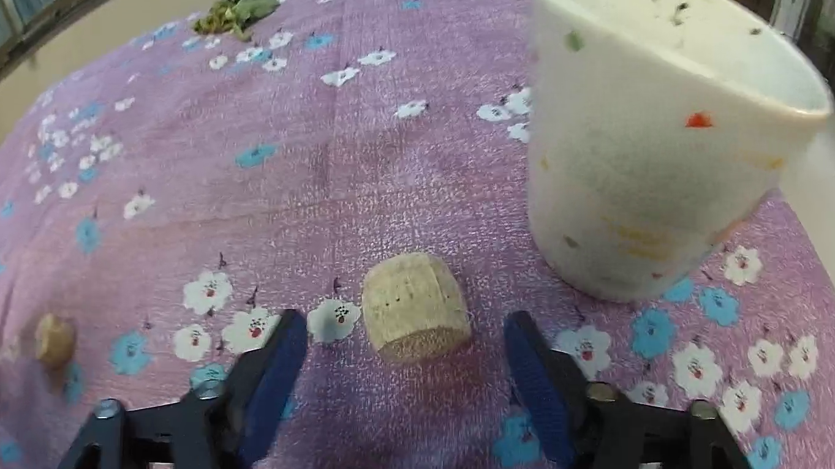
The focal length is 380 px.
Query: If the pale chunk at column 415, row 318 were shoved straight toward the white cup at column 657, row 128, which way would it slide in the camera's view, right or left?
a. left
b. right
Result: b
Query: If the white cup at column 657, row 128 were pushed sideways until it fit snugly against the pale chunk at column 415, row 318, which way would it travel in the photo, left or right?
a. right
b. left
Result: b
